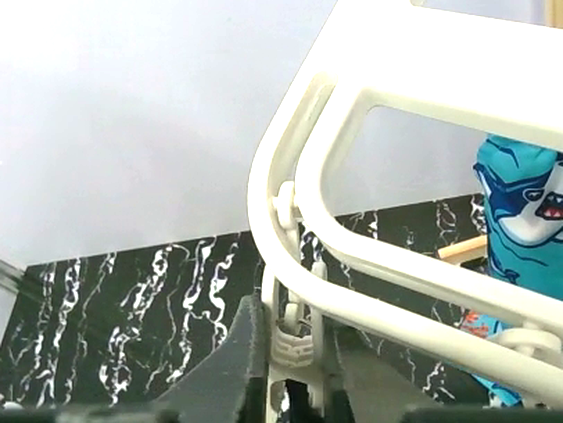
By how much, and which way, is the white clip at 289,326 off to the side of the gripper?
0.002 meters left
